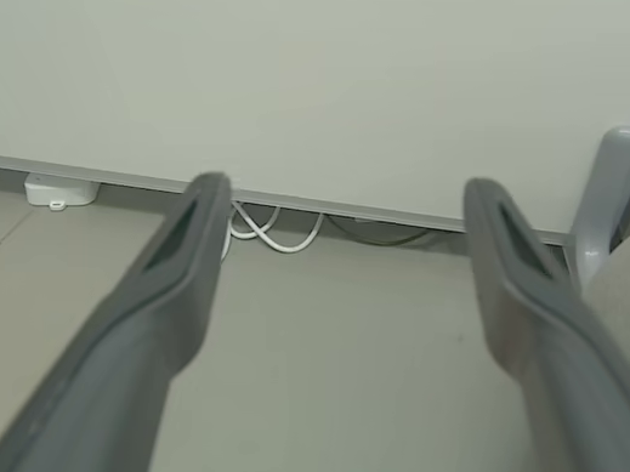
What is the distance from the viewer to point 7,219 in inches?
32.99

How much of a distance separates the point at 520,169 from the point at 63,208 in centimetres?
62.2

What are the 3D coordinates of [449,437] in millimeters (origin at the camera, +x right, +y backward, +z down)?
(136, -615, 202)

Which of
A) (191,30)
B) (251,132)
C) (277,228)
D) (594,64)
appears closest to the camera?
(594,64)

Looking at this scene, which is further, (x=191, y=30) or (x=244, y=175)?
(x=244, y=175)

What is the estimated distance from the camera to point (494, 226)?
8.6 cm

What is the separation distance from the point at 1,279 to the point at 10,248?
5.7 centimetres

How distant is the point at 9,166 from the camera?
2.697 feet

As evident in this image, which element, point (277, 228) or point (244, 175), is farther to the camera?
point (277, 228)

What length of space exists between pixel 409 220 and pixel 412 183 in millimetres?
57

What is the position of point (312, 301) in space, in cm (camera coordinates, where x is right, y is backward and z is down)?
(-0.3, -74.3, 7.9)

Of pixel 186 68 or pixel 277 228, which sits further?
pixel 277 228

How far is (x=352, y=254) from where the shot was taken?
0.805 meters

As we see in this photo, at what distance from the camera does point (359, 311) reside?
0.733 metres

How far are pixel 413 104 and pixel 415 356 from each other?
0.285 meters

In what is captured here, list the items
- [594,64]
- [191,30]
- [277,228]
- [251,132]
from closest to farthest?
1. [594,64]
2. [191,30]
3. [251,132]
4. [277,228]

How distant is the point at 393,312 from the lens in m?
0.734

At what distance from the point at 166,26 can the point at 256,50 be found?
0.335ft

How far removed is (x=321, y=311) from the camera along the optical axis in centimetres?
73.1

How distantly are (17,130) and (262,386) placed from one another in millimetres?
462

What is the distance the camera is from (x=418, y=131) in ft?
2.186

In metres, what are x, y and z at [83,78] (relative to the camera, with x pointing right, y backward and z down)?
(-0.277, -0.704, -0.189)

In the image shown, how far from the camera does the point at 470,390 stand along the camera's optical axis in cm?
65.7
